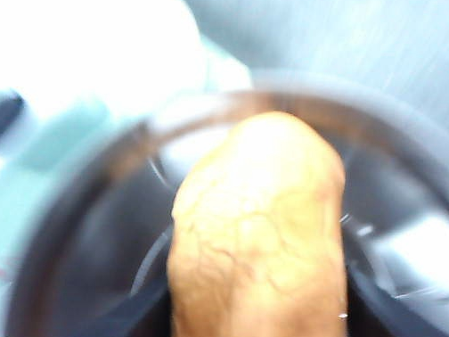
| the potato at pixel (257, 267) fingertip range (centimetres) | 3.6 |
